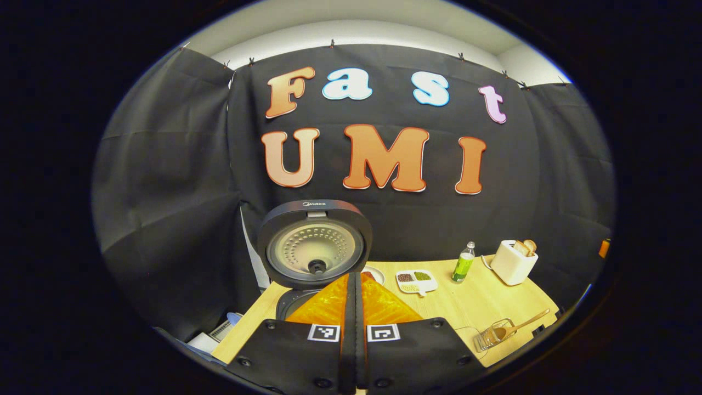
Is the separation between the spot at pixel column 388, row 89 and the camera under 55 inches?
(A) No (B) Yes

B

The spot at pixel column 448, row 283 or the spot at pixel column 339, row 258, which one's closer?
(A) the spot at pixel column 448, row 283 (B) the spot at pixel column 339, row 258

B

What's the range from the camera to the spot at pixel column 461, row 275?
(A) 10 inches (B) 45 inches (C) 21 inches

C

